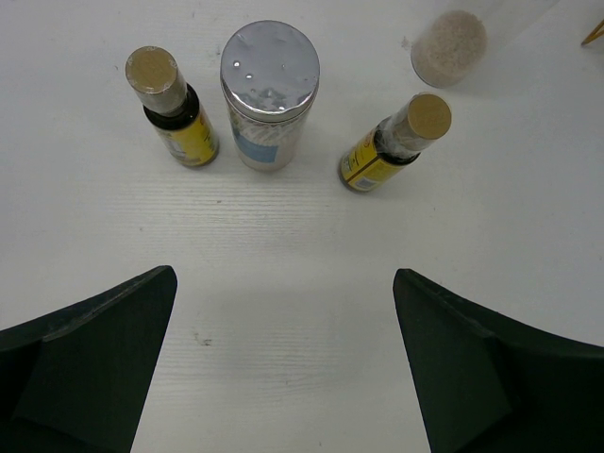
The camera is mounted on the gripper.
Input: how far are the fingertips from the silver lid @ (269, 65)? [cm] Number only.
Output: 12.4
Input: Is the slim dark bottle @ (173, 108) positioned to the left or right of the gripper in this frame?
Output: left
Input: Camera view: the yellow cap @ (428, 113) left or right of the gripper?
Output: right
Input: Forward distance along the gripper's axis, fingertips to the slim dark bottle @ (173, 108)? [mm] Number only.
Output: 114
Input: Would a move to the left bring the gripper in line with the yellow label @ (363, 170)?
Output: no
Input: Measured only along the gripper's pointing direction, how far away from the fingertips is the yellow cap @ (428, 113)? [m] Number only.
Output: 0.108
